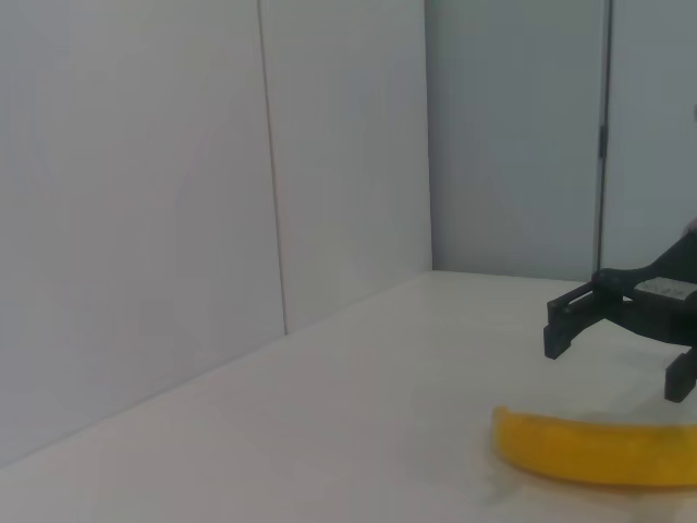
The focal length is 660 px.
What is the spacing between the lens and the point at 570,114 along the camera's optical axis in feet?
3.041

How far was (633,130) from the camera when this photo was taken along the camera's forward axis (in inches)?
35.13

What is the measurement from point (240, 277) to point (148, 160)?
6.35 inches

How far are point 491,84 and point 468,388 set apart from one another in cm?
55.4

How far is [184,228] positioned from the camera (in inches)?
23.82

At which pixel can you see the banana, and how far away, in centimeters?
(600, 447), 41.3 centimeters

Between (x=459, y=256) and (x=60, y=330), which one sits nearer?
(x=60, y=330)

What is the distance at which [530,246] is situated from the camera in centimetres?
99.6

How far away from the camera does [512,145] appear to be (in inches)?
38.42

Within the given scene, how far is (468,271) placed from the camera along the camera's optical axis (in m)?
1.052

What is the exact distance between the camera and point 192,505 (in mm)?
416

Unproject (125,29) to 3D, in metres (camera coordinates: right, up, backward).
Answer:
(-0.172, 0.188, -0.535)

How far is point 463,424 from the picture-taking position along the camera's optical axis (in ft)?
1.651

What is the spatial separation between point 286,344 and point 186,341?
0.128 m

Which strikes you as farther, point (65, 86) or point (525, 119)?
point (525, 119)

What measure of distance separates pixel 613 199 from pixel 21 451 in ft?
2.565

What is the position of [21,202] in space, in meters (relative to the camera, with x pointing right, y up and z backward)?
(-0.226, 0.044, -0.473)

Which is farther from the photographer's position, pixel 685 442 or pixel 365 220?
pixel 365 220
